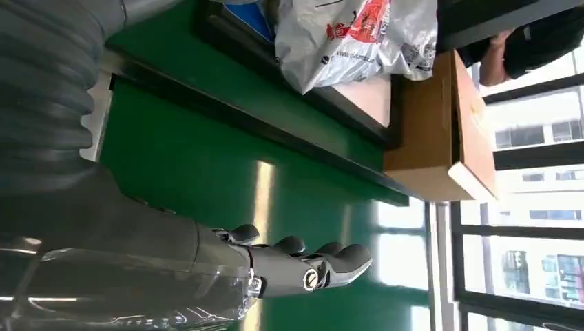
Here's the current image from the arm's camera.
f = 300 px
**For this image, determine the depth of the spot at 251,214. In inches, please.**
About 13.1 in

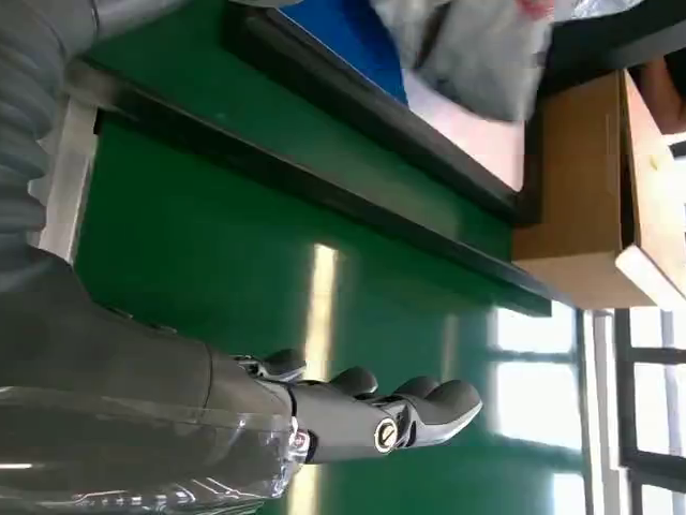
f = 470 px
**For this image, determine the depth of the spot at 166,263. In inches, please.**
About 10.6 in

